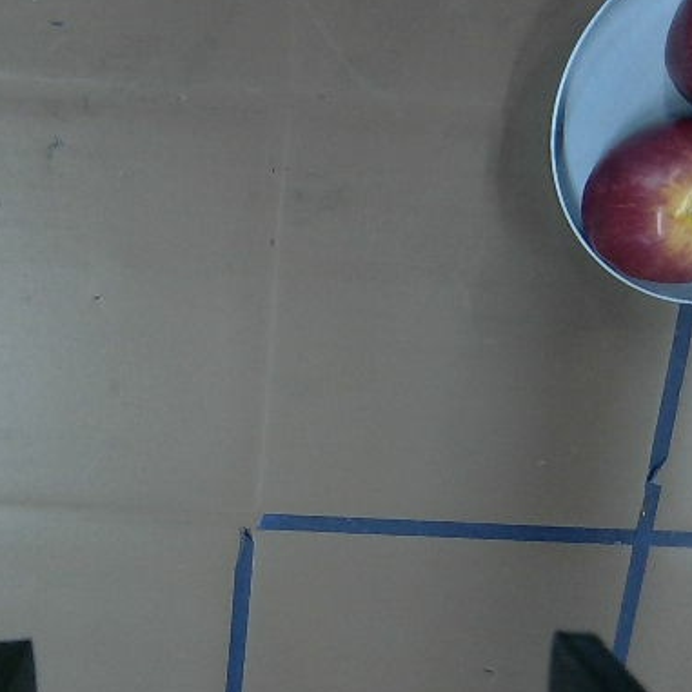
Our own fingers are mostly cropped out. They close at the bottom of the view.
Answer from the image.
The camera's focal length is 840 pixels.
The left-right offset of the dark apple at (676, 206) with respect to the end effector is 19.2 cm to the right.
The left/right gap between the gripper fingers and the plate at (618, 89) measures 18.6 cm to the right.
Along where the gripper points, the separation between its tips and the plate is 29.0 cm.
In the gripper's forward direction, the gap from the tips to the dark apple at (676, 206) measures 23.8 cm.
